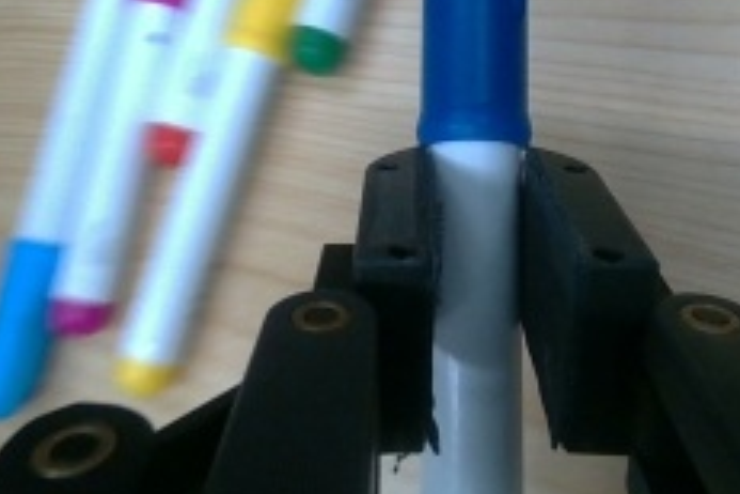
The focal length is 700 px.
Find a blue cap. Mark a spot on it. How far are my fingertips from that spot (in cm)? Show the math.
Where the fingertips would meet: at (460, 219), depth: about 11.2 cm
Blue cap: at (475, 1), depth: about 10.0 cm
Ahead = object depth - fingertip depth = 10.0 - 11.2 = -1.2 cm
Right of the fingertips: about 0.1 cm
Down from the fingertips: about -3.2 cm
Distance = sqrt(ahead^2 + right^2 + down^2) = sqrt((-1.2)^2 + 0.1^2 + (-3.2)^2) = 3.4 cm
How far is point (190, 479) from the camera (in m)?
0.065
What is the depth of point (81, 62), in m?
0.192
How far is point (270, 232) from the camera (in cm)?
18.2
